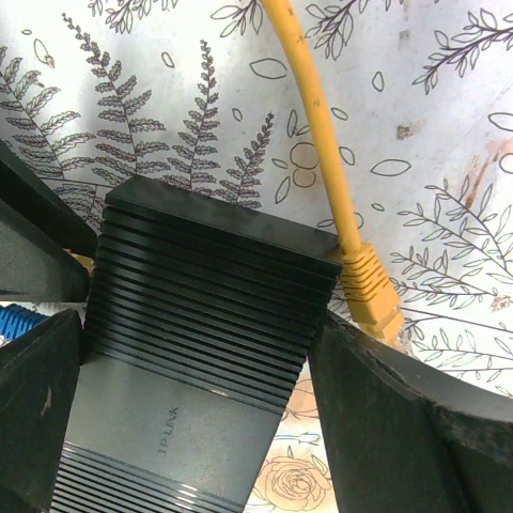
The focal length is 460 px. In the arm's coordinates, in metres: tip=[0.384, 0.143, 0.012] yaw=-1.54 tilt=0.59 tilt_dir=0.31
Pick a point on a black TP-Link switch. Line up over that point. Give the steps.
Black TP-Link switch: at (188, 321)
Where the gripper would land: (194, 318)
Offset right in the picture: about 0.002 m
Offset up in the picture: about 0.007 m
Picture right, in the arm's axes = (cos(yaw), sin(yaw)) = (cos(-1.54), sin(-1.54)) = (0.031, -1.000)
Picture up, in the arm's axes = (-sin(yaw), cos(yaw)) = (1.000, 0.031)
Move = offset right * picture right + offset up * picture up = 0.002 * (0.031, -1.000) + 0.007 * (1.000, 0.031) = (0.007, -0.002) m
New position = tip + move = (0.384, 0.143) + (0.007, -0.002) = (0.391, 0.141) m
Length of the move = sqrt(0.007^2 + (-0.002)^2) = 0.007 m
Lined up already (within 0.02 m)? 0.007 < 0.02, so yes
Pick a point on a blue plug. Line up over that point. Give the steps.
Blue plug: at (5, 317)
Where the gripper would land: (194, 318)
Offset right in the picture: about -0.066 m
Offset up in the picture: about -0.004 m
Picture right, in the arm's axes = (cos(yaw), sin(yaw)) = (cos(-1.54), sin(-1.54)) = (0.031, -1.000)
Picture up, in the arm's axes = (-sin(yaw), cos(yaw)) = (1.000, 0.031)
Move = offset right * picture right + offset up * picture up = -0.066 * (0.031, -1.000) + (-0.004) * (1.000, 0.031) = (-0.006, 0.066) m
New position = tip + move = (0.384, 0.143) + (-0.006, 0.066) = (0.378, 0.209) m
Length of the move = sqrt((-0.006)^2 + 0.066^2) = 0.066 m
Lined up already (within 0.02 m)? 0.066 >= 0.02, so no
